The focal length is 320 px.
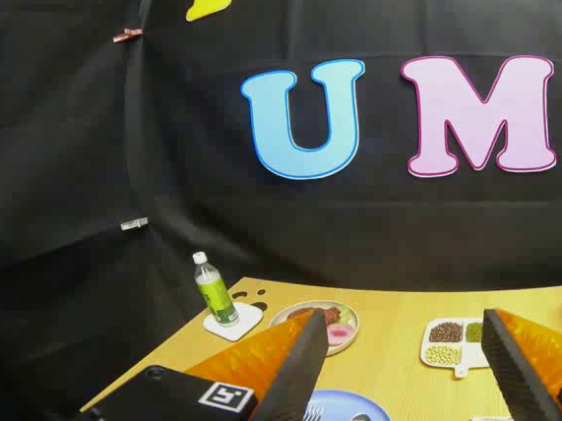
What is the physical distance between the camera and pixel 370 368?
0.521 m

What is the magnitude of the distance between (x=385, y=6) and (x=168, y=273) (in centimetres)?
117.6

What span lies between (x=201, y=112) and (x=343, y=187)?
51.2 centimetres

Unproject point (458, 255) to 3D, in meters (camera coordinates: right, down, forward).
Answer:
(0.422, 0.134, 0.693)

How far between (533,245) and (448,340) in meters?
0.360

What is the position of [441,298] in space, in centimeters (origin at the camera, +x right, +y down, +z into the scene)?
(36.9, 25.5, 68.5)

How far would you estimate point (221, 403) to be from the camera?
0.074 metres

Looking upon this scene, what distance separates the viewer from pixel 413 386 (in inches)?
17.35

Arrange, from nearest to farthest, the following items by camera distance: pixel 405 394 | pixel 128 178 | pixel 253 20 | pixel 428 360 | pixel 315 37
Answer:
pixel 405 394 < pixel 428 360 < pixel 315 37 < pixel 253 20 < pixel 128 178

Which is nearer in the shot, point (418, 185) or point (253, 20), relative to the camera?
point (418, 185)

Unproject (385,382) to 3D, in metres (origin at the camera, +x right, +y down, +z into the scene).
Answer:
(0.149, 0.350, 0.473)

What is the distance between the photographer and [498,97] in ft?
1.777

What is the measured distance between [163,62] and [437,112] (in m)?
0.926

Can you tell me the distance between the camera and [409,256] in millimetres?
754

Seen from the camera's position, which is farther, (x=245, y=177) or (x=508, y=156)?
(x=245, y=177)

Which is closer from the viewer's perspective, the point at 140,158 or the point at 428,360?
the point at 428,360

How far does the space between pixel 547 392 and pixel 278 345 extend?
0.098m

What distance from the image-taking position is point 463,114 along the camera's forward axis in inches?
23.36

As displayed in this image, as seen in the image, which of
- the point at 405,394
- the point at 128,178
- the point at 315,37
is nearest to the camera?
the point at 405,394

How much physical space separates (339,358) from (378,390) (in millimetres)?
128

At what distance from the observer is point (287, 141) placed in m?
0.817

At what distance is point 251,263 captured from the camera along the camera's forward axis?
1.004 m

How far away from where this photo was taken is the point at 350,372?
1.713 feet
